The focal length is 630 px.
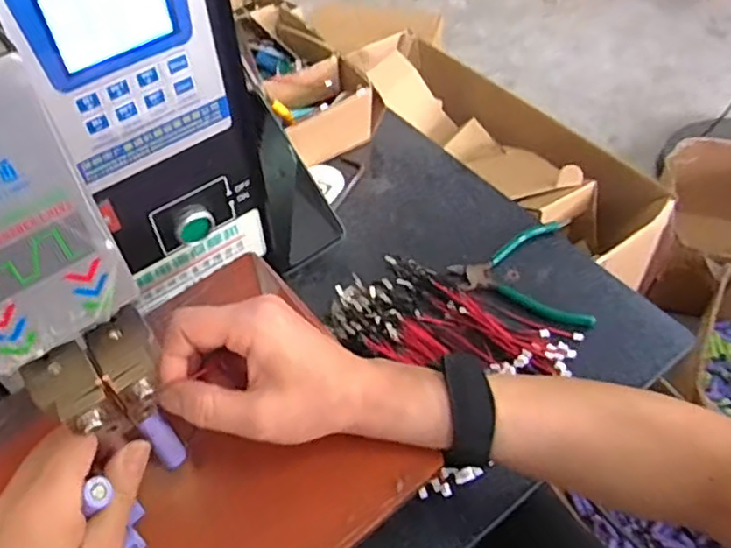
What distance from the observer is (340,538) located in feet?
1.096

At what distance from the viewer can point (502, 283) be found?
575mm

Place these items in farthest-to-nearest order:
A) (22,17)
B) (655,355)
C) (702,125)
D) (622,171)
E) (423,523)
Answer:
1. (702,125)
2. (622,171)
3. (655,355)
4. (423,523)
5. (22,17)

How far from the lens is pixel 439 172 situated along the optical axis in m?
0.683

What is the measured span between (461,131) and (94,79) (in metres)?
1.056

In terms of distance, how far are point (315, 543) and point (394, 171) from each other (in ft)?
1.432

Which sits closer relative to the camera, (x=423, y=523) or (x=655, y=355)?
(x=423, y=523)

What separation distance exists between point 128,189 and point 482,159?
38.41 inches

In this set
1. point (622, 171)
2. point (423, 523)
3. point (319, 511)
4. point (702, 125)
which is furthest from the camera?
point (702, 125)

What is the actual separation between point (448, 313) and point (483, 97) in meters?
0.878

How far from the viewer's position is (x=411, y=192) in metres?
0.665

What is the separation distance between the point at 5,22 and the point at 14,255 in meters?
0.127

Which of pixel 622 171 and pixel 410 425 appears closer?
pixel 410 425

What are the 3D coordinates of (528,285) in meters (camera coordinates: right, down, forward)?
(0.149, 0.010, 0.590)

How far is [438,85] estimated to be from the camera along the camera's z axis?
1.431 m

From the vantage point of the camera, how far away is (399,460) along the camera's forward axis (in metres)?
0.355

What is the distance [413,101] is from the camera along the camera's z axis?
133.9cm

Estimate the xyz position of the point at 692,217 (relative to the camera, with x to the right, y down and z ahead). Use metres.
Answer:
(0.844, -0.150, 1.666)

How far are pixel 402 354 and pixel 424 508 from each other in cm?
11.7

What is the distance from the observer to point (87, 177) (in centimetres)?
36.8

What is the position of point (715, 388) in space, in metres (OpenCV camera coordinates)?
(0.705, 0.227, 1.325)

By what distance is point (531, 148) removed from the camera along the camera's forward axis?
4.058ft

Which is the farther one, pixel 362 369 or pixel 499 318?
pixel 499 318
